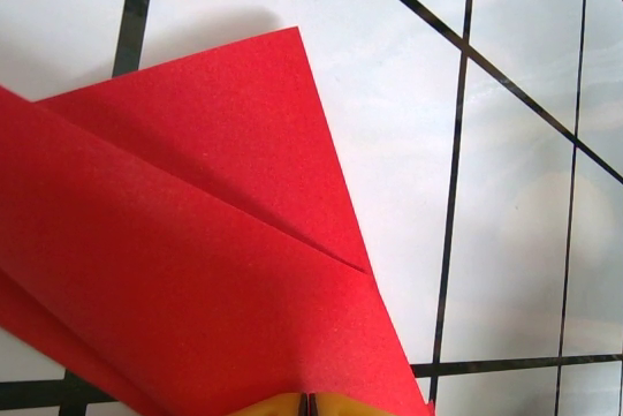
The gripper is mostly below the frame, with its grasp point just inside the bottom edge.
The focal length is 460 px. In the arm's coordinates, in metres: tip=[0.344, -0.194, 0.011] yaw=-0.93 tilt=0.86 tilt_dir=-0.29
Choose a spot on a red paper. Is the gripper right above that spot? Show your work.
Red paper: at (151, 221)
Where the gripper would land: (291, 406)
Error right in the picture ≈ -0.034 m
Error up in the picture ≈ 0.038 m
Picture right, in the arm's axes = (cos(yaw), sin(yaw)) = (cos(-0.93), sin(-0.93)) = (0.598, -0.802)
Picture up, in the arm's axes = (-sin(yaw), cos(yaw)) = (0.802, 0.598)
Move = error right × picture right + error up × picture up = -0.034 × (0.598, -0.802) + 0.038 × (0.802, 0.598) = (0.010, 0.050) m
Target = tip + move = (0.344, -0.194) + (0.010, 0.050) = (0.354, -0.144) m
Length of the move = √(0.010² + 0.050²) = 0.051 m
Lined up (within 0.02 m)? 0.051 ≥ 0.02, so no
